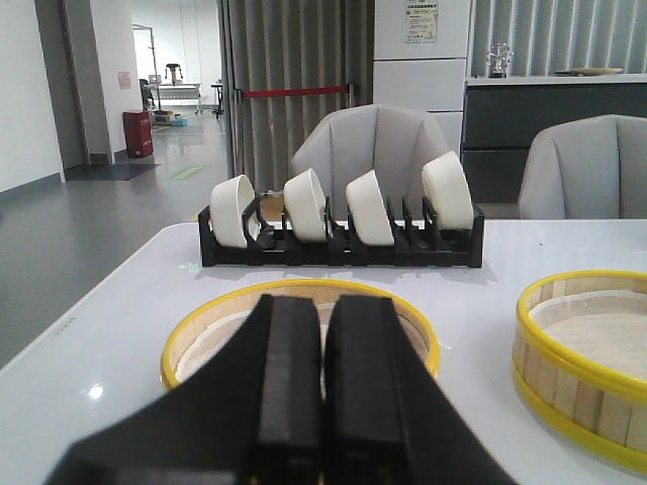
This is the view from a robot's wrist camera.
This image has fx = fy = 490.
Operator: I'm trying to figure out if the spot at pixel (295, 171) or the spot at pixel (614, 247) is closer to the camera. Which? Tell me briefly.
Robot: The spot at pixel (614, 247), it seems.
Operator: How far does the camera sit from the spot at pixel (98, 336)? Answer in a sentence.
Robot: I'd estimate 0.541m.
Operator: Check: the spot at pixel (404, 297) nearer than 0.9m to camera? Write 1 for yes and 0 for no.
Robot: 1
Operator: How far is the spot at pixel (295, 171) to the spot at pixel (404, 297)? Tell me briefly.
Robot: Approximately 0.970m.
